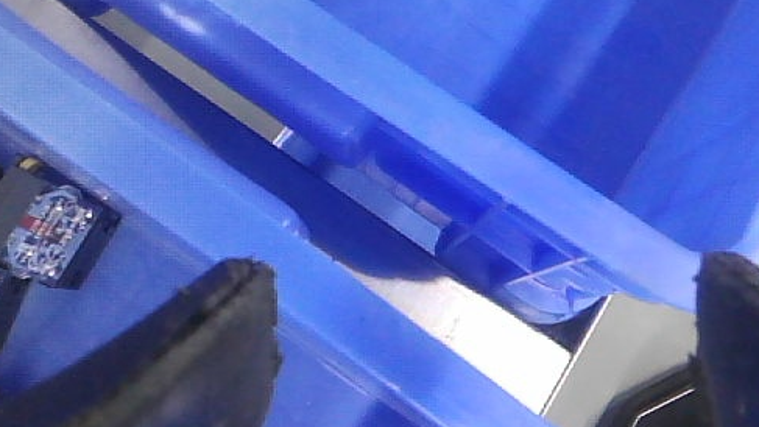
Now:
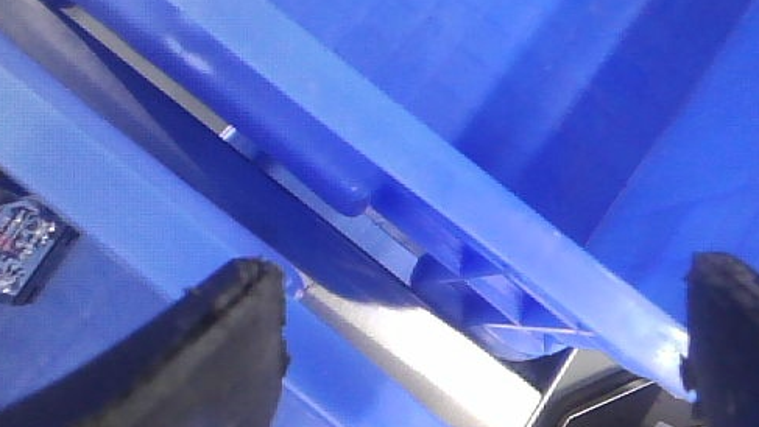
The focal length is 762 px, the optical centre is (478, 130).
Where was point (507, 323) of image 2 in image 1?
[523, 275]
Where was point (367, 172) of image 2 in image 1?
[356, 115]
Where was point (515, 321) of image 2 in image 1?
[528, 271]
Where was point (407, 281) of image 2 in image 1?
[432, 251]
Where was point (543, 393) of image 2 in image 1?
[572, 353]
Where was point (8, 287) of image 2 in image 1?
[52, 271]
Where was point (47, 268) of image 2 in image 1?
[88, 253]
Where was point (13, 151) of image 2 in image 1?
[21, 106]
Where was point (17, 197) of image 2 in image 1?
[56, 187]
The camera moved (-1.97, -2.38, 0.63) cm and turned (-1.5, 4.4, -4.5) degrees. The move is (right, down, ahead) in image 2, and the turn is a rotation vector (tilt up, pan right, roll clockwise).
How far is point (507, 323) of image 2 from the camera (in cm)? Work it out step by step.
Same point in image 1: (523, 275)
Lens distortion: small
Without the rotation = (523, 275) rotated by (1.5, -4.4, 4.5) degrees = (454, 255)
Disparity in y = 255 - 323 = -68 px
Pixels from centre = 255 - 130 = 125 px
Depth = (focal length * move down - pixels from centre * move ahead) / disparity = (762 * (-2.38) - 125 * 0.63) / (-68) = (-1813.56 - 78.75) / (-68) = -1892.31 / (-68) = 27.8 cm
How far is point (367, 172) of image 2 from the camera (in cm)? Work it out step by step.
Same point in image 1: (356, 115)
Lens distortion: small
Without the rotation = (356, 115) rotated by (1.5, -4.4, 4.5) degrees = (297, 83)
Disparity in y = 83 - 172 = -89 px
Pixels from centre = 83 - 130 = -47 px
Depth = (focal length * move down - pixels from centre * move ahead) / disparity = (762 * (-2.38) - (-47) * 0.63) / (-89) = (-1813.56 - (-29.61)) / (-89) = -1783.95 / (-89) = 20.0 cm
